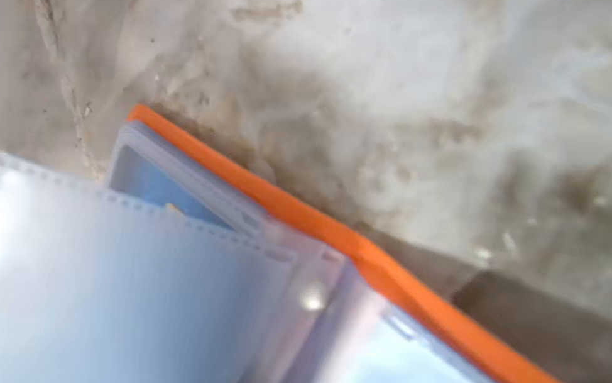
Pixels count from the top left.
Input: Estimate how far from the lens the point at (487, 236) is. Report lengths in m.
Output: 0.079m.
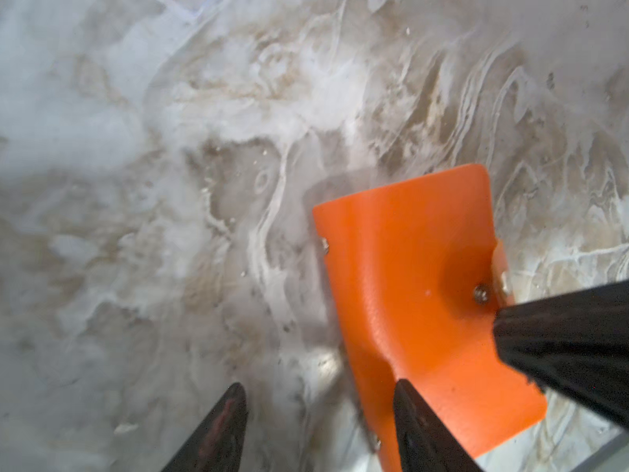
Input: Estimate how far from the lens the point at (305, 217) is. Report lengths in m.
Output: 0.109m.
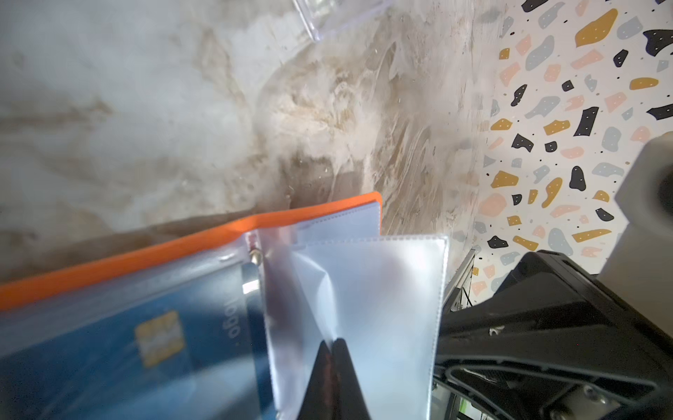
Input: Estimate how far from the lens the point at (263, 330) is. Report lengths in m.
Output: 0.081m.
